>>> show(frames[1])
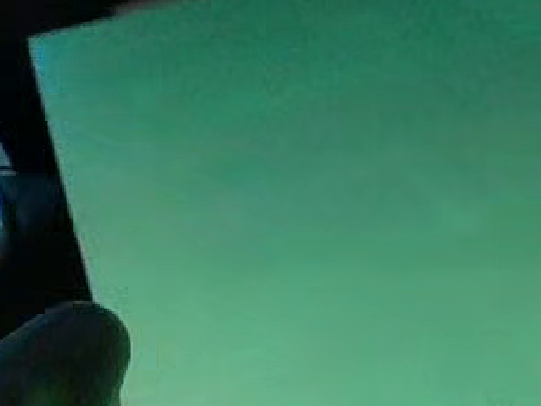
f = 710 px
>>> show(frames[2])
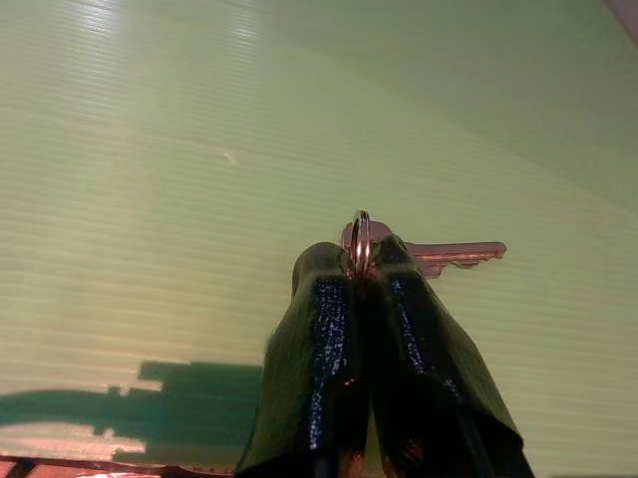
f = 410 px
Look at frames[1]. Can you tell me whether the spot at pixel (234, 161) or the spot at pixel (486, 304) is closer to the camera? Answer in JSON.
{"estimate": "spot at pixel (486, 304)"}
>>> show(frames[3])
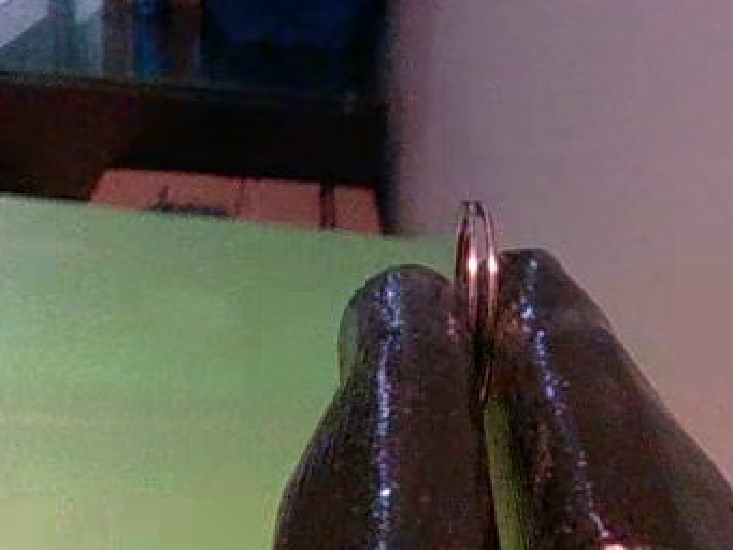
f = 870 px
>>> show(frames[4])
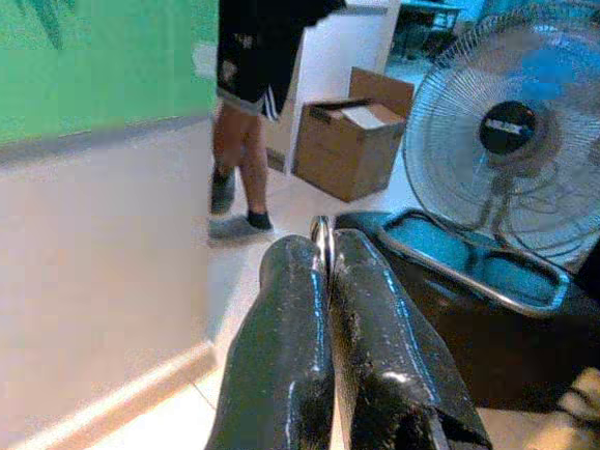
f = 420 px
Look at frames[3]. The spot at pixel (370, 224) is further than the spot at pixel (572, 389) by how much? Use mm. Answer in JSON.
{"estimate_mm": 844}
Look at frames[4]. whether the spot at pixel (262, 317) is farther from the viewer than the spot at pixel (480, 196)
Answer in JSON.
{"estimate": false}
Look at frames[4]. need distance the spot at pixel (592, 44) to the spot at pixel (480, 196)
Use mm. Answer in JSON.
{"estimate_mm": 318}
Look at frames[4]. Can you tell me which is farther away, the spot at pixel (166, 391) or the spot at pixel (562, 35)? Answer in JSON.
{"estimate": "spot at pixel (166, 391)"}
